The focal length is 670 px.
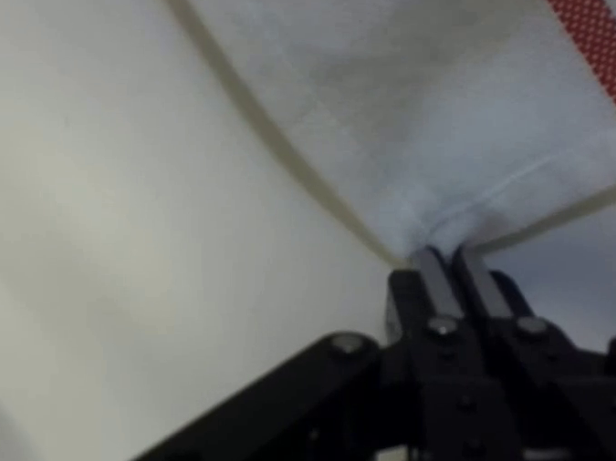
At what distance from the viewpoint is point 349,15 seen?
154 millimetres

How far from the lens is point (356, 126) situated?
0.162 metres

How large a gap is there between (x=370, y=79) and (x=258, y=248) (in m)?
0.053

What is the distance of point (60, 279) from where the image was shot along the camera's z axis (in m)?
0.189

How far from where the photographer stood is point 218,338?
0.614ft

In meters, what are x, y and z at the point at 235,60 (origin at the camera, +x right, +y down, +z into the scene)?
(-0.017, -0.041, 0.162)

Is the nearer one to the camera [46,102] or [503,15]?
[503,15]

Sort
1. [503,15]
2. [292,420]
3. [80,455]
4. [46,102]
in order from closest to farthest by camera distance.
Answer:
[292,420], [503,15], [46,102], [80,455]

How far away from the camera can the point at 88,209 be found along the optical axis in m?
0.182

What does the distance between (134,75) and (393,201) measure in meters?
0.073

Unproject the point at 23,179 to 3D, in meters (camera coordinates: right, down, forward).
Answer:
(-0.077, -0.014, 0.183)

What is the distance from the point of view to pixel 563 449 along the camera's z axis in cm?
10.3

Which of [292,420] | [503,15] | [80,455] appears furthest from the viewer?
[80,455]

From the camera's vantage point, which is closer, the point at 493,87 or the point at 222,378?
the point at 493,87

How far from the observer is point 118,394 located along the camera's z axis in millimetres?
197

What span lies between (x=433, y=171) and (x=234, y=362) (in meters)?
0.077

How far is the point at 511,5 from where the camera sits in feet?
0.488

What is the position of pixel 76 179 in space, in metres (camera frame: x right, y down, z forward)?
(-0.062, -0.014, 0.180)

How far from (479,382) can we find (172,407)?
0.381ft

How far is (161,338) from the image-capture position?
0.190 m

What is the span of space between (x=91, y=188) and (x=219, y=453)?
107 mm

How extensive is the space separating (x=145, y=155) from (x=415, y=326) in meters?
0.086
